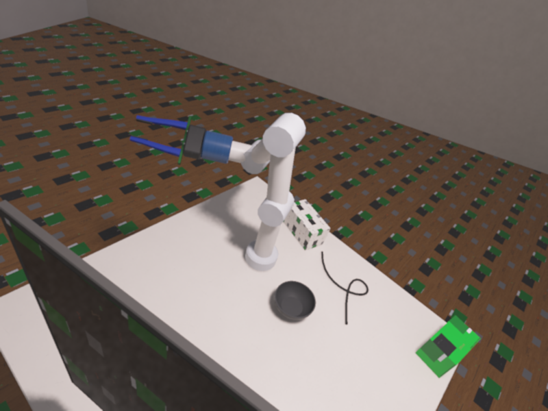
What's the camera's distance to the box at x=306, y=225, in m? Leave out the unit.
Answer: 0.933
Camera distance of the spot at pixel x=98, y=359, in m? Leave out the unit.
Answer: 0.361
Compute the depth of the spot at pixel x=179, y=337 in camera coordinates. (in m) Leave out the unit.
Answer: 0.235
What's the camera depth reading for the bowl at x=294, y=300, in m? Leave out the unit.
Answer: 0.830
Which is closer to where the photo was taken from, the spot at pixel x=40, y=296 or the spot at pixel x=77, y=261?
Answer: spot at pixel x=77, y=261
